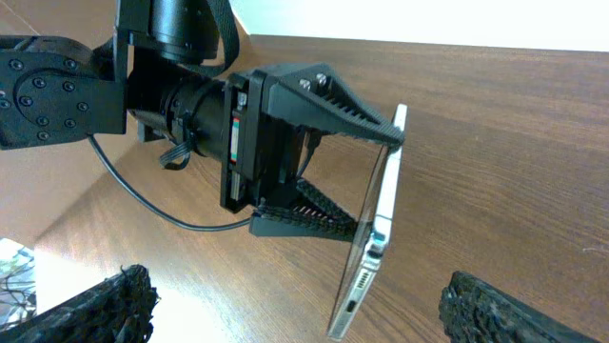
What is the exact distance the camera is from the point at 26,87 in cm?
17.9

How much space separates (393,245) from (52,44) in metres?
0.34

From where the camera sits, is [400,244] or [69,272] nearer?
[400,244]

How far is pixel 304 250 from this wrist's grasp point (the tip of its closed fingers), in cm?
30.3

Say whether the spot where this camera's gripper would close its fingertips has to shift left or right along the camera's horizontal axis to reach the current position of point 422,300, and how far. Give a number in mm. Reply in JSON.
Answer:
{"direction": "right", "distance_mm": 116}

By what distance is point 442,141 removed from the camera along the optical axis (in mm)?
394

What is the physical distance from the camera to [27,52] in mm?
176

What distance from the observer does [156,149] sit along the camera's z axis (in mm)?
772

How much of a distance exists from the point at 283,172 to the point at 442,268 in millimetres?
190

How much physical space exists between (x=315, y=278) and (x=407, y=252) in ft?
0.36

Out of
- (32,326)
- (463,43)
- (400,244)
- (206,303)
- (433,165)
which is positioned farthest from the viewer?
(463,43)

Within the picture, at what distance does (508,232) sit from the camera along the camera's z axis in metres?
0.29

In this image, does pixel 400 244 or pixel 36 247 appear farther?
pixel 36 247

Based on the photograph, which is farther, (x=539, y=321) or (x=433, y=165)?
(x=433, y=165)

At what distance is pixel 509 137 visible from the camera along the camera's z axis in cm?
35.4

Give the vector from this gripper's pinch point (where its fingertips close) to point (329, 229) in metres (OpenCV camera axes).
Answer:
(0.020, 0.006, 0.119)

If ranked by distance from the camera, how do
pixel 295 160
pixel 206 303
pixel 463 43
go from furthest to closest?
pixel 463 43
pixel 206 303
pixel 295 160

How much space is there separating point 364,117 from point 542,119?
0.29m

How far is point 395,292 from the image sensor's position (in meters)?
0.31

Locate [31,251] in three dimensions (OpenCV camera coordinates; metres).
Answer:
(-0.669, 0.200, 0.759)

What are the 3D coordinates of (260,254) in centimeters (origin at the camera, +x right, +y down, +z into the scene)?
(-5.6, 11.4, 41.8)

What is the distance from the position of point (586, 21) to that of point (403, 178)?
0.27 meters

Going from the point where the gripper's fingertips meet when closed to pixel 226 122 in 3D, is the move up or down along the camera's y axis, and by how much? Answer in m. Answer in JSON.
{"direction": "up", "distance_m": 0.064}

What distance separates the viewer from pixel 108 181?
79.0 centimetres

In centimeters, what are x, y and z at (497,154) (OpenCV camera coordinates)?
(22.2, -1.8, 34.9)

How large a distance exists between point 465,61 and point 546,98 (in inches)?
5.25

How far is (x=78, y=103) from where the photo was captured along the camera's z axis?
195 millimetres
